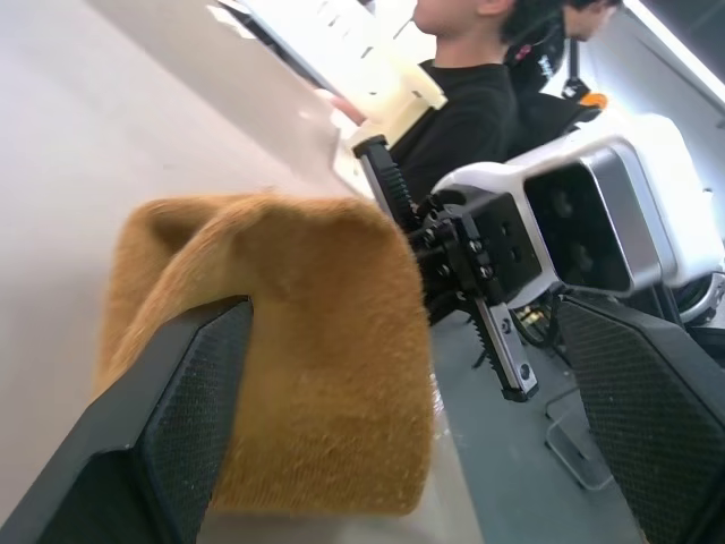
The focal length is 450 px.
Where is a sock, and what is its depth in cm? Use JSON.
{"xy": [306, 385], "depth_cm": 11.2}
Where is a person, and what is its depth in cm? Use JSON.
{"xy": [476, 102], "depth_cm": 86.1}
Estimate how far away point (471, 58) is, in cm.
88.5
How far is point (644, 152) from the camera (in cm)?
11.3
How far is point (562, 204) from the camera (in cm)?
13.7
